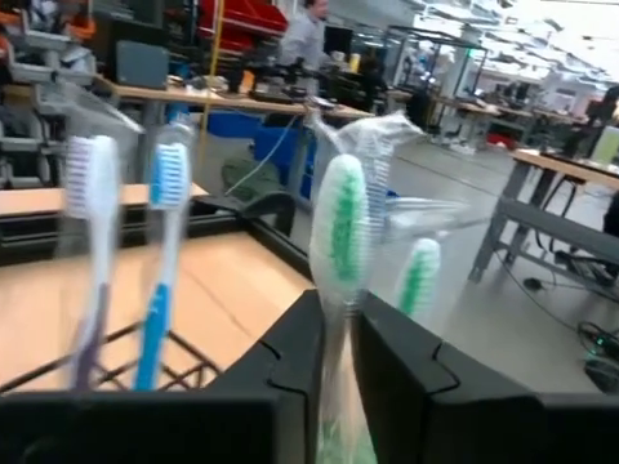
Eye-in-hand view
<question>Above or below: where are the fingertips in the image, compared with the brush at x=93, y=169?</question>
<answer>Below.</answer>
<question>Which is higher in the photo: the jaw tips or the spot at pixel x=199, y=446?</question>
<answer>The jaw tips.</answer>
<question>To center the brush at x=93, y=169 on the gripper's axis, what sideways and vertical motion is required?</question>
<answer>Left by 8.0 centimeters / up by 2.6 centimeters.</answer>
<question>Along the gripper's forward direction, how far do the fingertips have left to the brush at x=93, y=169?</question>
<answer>4.5 centimeters.</answer>
